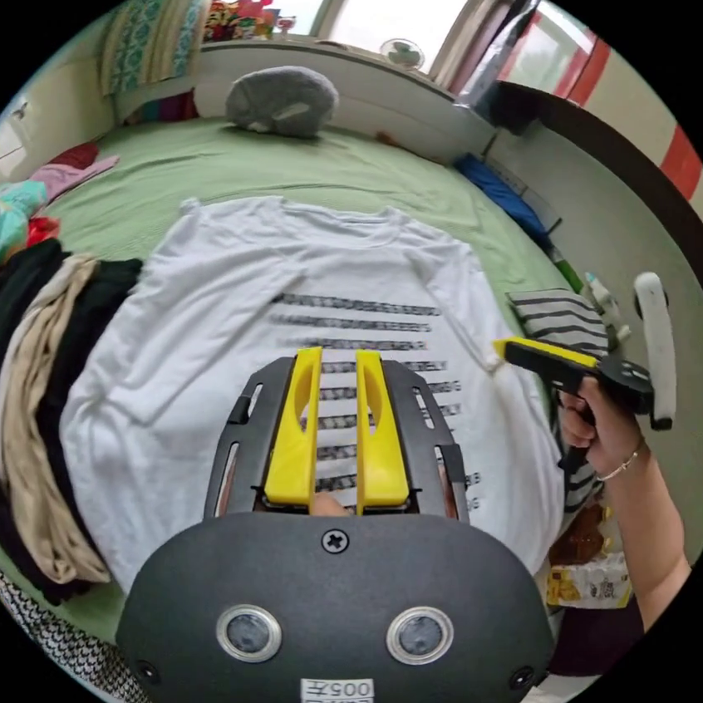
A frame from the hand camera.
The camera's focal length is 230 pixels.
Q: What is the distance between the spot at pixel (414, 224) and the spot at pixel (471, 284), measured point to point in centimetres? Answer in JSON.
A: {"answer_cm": 16.0}
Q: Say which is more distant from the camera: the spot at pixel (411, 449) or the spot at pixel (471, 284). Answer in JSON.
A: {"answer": "spot at pixel (471, 284)"}
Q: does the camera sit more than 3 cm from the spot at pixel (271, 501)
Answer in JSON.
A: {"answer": true}
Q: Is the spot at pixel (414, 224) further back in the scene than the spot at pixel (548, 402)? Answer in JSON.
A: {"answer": true}
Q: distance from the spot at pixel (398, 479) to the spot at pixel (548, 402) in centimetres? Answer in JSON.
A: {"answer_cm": 41.4}
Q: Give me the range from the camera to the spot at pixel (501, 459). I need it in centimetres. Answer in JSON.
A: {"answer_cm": 24.7}
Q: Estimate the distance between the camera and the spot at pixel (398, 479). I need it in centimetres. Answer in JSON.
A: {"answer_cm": 6.6}
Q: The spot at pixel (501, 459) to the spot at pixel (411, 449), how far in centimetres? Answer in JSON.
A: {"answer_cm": 26.7}
